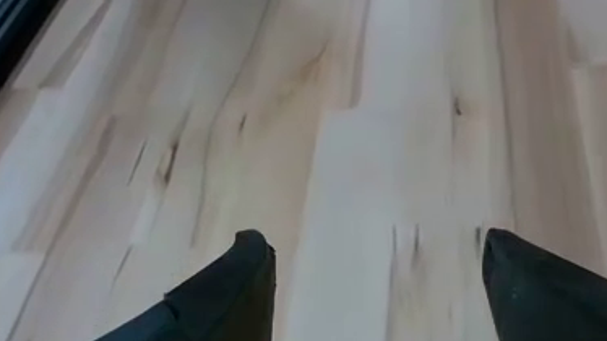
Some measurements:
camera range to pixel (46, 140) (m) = 0.325
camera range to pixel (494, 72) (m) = 0.279
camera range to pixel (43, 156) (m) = 0.317
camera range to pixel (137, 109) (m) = 0.323
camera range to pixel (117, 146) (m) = 0.308
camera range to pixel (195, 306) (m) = 0.073
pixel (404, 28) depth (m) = 0.314
